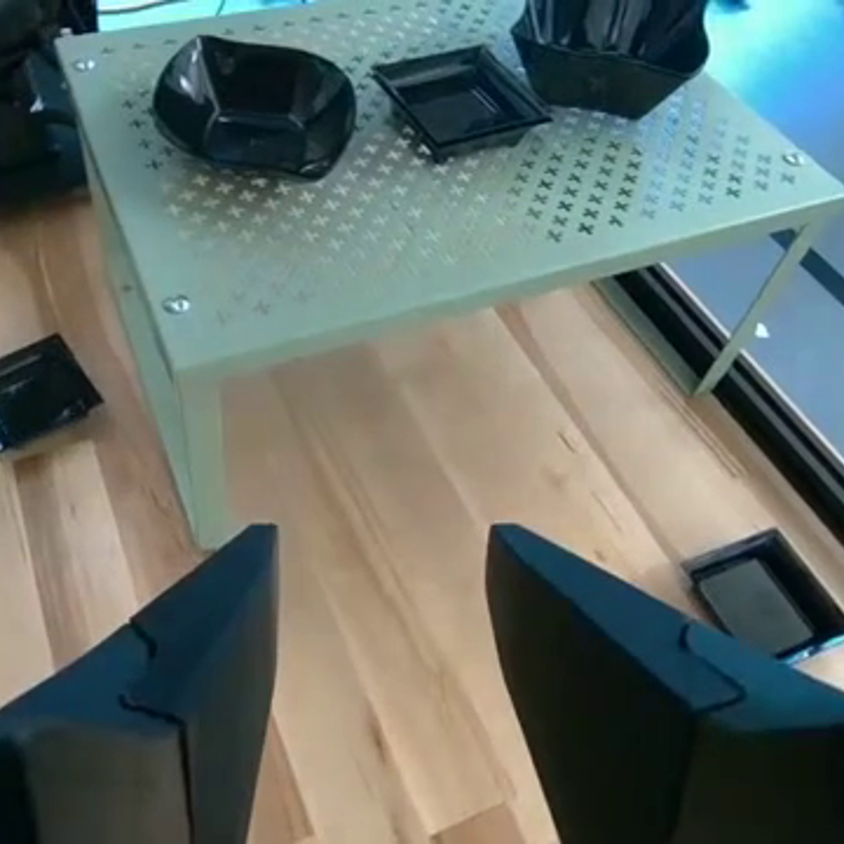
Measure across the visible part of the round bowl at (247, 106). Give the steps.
Physical size ~ 8.4 cm
Opposite edges: (156, 91), (355, 122)
Size in pixels = sqrt((355 - 156)**2 + (122 - 91)**2) = 201 px
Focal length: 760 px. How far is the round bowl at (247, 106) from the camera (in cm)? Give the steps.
Distance = focal length * physical size / size in pixels = 760 * 8.4 / 201 = 31.8 cm
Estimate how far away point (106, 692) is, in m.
0.061
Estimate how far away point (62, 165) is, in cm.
53.1
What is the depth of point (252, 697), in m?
0.083
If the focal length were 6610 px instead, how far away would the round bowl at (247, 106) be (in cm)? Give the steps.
Distance = focal length * physical size / size in pixels = 6610 * 8.4 / 201 = 276.2 cm
